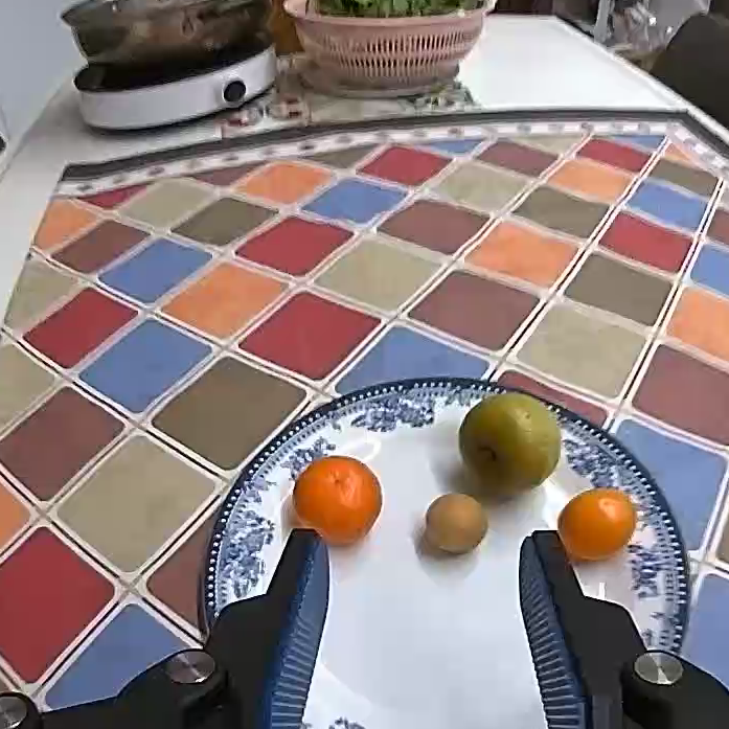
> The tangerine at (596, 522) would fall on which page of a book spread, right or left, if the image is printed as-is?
Right
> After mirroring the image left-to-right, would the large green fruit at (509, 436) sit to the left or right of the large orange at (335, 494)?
Left
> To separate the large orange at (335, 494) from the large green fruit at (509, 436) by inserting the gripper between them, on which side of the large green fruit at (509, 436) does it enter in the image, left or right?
Left
